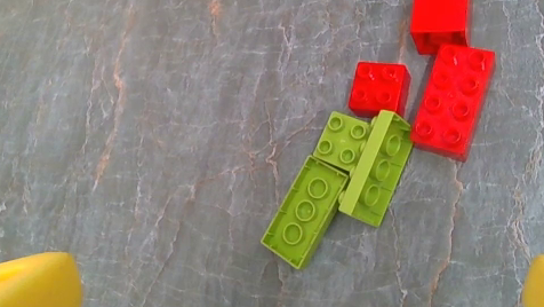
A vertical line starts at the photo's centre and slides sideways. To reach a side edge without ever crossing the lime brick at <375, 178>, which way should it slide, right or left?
left
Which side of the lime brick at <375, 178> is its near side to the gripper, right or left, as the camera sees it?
left
